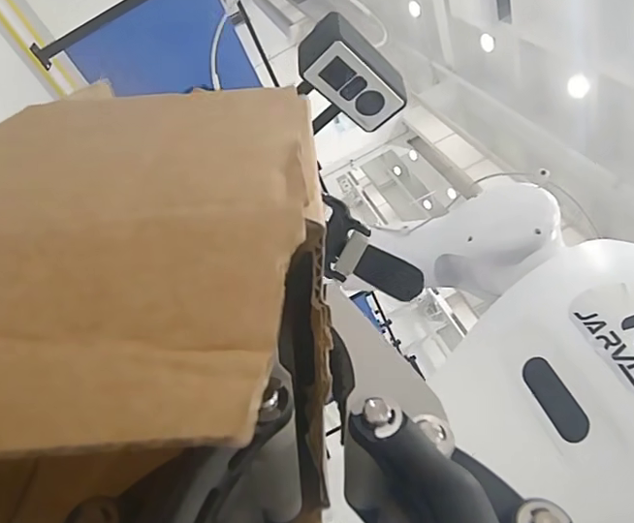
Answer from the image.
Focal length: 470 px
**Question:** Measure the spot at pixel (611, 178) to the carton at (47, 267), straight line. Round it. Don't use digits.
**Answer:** five hundred fifty-two centimetres

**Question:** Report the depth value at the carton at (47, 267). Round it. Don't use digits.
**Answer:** eight centimetres

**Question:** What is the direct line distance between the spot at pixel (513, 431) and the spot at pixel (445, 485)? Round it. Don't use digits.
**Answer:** thirty centimetres

